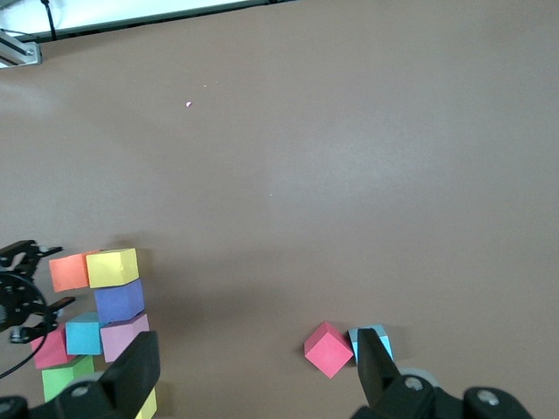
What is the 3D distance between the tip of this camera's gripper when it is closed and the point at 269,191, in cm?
47.5

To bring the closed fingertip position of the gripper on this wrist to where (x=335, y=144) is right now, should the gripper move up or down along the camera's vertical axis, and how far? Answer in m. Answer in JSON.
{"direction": "up", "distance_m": 0.182}

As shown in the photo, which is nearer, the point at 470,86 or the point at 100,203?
the point at 470,86

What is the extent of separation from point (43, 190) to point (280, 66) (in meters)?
0.518

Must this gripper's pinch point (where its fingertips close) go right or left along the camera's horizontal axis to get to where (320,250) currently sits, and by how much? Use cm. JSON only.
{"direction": "right", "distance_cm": 8.2}

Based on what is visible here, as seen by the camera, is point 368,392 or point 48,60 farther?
point 48,60

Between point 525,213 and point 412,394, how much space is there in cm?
64.5

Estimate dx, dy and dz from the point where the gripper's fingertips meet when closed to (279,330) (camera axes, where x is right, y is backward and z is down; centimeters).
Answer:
(0.6, -46.9, 16.5)

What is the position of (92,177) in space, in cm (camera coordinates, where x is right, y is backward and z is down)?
(-36.5, -64.8, -6.4)

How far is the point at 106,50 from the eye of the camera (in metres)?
0.640

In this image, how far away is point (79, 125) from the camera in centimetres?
64.7

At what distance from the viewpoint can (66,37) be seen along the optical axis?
645 mm

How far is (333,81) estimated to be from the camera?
61.8cm

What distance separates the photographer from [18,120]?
0.654 meters

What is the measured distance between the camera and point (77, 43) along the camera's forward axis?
2.111 feet

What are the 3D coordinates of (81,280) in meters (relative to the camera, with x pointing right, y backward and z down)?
(-0.350, -0.587, 0.122)

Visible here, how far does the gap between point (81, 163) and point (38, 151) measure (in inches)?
3.57

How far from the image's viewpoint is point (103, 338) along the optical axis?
1.931 feet

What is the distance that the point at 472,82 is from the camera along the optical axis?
1.978ft

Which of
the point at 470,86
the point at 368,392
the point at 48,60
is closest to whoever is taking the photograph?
the point at 368,392

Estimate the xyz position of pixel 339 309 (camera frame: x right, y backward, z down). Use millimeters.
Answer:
(107, -626, 183)

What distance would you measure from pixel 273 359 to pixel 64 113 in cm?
62.0

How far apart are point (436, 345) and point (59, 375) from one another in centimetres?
68.1

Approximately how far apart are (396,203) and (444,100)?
0.204 metres

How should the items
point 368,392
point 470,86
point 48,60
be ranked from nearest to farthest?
point 368,392
point 470,86
point 48,60

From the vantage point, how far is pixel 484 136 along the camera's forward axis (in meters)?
0.604

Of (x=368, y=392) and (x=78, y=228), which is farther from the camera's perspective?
(x=78, y=228)
